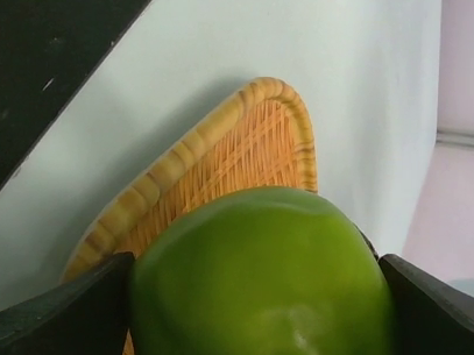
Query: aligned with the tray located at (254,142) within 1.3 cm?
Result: Nope.
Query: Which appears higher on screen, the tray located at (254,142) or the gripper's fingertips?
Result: The tray located at (254,142).
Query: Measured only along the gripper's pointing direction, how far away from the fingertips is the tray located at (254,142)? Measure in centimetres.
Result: 9.1 cm.
